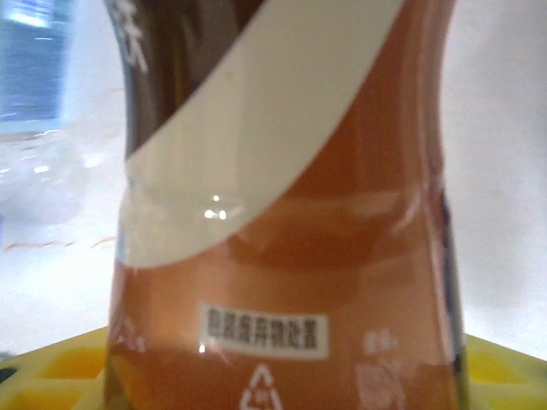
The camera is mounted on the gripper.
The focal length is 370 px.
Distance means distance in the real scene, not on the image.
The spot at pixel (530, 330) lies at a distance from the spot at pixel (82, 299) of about 0.200 m.
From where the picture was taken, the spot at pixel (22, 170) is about 0.166 m away.
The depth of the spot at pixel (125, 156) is 0.155 m.
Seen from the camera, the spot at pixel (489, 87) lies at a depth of 0.127 m.
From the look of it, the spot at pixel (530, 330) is 0.145 m from the camera.
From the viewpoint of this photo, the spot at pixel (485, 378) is 0.072 m away.
